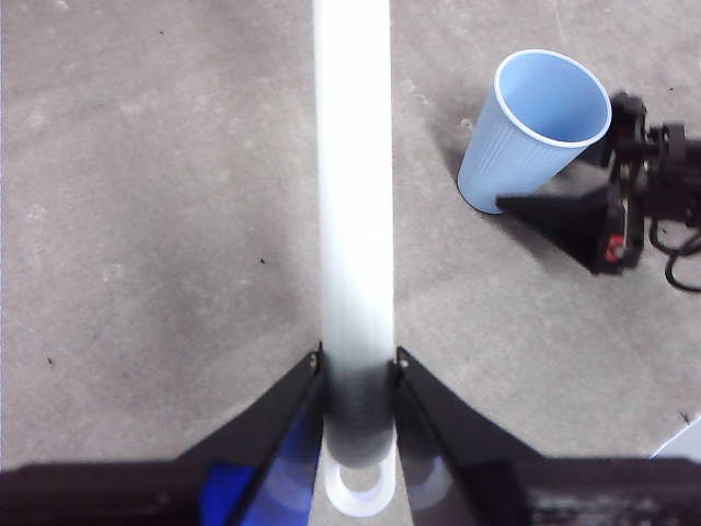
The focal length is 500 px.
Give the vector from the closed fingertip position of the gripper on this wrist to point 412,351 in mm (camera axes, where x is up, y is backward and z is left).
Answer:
(-35, -218, -38)

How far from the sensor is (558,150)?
317mm

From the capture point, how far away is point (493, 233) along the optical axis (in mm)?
405

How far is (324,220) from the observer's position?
0.373 feet

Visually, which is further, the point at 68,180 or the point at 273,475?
the point at 68,180

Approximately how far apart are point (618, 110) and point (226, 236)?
0.303m

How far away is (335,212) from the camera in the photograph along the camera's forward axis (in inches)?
4.38

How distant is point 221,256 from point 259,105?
146mm

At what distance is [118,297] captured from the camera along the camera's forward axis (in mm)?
334

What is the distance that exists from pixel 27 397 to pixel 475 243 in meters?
0.323

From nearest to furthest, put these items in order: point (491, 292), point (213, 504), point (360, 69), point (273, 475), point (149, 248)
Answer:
point (213, 504) → point (273, 475) → point (360, 69) → point (149, 248) → point (491, 292)

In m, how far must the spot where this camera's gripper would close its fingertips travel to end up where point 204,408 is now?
0.213

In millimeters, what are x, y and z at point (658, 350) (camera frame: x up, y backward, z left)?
(-66, -383, -230)

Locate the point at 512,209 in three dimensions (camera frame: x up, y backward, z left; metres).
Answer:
(0.041, -0.378, -0.117)

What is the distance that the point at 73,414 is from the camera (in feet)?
0.980

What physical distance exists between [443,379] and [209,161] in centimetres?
24.2

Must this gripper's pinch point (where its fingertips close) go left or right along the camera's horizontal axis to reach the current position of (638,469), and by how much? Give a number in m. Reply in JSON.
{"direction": "right", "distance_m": 0.031}

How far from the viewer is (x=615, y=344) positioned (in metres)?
0.379

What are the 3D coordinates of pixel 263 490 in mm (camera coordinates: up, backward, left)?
(-36, -78, 15)

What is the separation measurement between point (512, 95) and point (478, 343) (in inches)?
7.16

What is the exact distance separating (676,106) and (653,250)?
0.605 feet

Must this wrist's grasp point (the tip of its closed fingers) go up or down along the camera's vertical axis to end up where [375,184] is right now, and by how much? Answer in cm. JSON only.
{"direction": "up", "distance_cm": 4.5}

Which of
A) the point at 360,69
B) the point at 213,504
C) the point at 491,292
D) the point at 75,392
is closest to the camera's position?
the point at 213,504

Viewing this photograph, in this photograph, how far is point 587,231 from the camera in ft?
1.135

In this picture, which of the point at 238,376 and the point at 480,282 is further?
the point at 480,282

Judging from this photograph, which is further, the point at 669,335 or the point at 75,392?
the point at 669,335

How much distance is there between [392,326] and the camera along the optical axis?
118 mm
